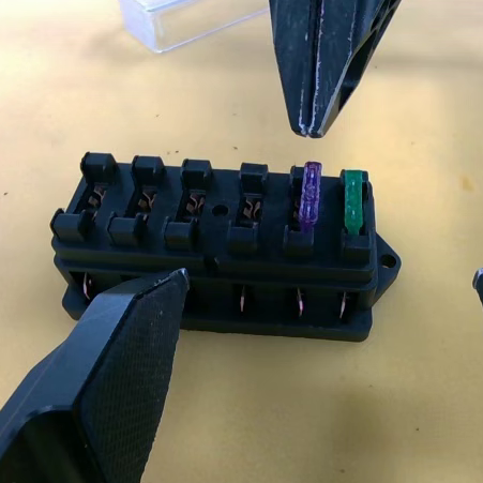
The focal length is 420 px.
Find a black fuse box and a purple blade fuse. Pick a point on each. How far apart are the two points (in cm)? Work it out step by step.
Black fuse box: at (142, 217), depth: about 11.9 cm
Purple blade fuse: at (308, 210), depth: about 11.7 cm
Offset across the image: about 4.7 cm
Depth offset = 11.9 - 11.7 = 0.2 cm
Straight-line distance = sqrt(offset across the image^2 + depth offset^2) = sqrt(4.7^2 + 0.2^2) = 4.7 cm
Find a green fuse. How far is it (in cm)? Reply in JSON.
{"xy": [351, 176], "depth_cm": 12.8}
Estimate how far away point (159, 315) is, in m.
0.083
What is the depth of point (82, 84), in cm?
20.6
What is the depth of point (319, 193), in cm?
12.9
